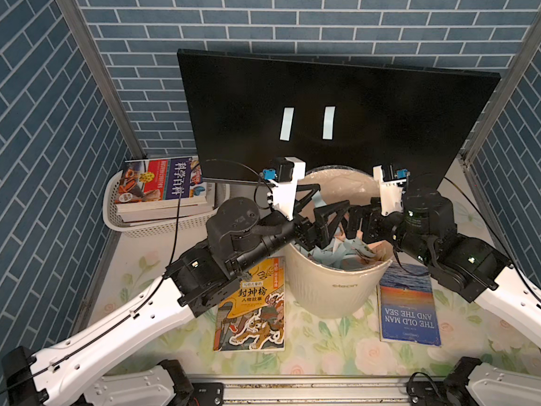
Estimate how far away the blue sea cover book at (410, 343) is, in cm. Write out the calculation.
True size ≈ 15.1 cm
Edge pixels: (379, 340), (441, 346)
Size in the image = sqrt((441 - 379)^2 + (346 - 340)^2) = 62 px
Focal length ≈ 350 px
Depth = focal length * true size / size in the image = 350 * 15.1 / 62 = 85.2 cm
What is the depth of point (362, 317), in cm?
87.5
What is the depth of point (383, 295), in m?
0.888
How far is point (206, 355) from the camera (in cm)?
81.7
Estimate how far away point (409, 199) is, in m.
0.527
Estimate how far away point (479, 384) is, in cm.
61.8
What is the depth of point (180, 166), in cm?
104.4
